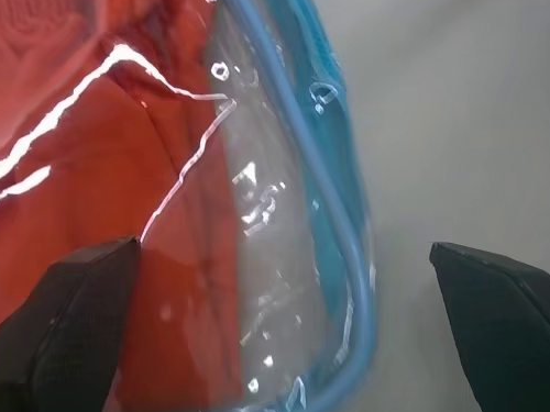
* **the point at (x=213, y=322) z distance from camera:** 4 in
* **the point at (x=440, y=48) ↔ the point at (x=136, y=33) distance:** 4 in
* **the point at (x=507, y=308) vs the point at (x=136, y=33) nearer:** The point at (x=507, y=308)
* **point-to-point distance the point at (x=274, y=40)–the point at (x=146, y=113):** 2 in
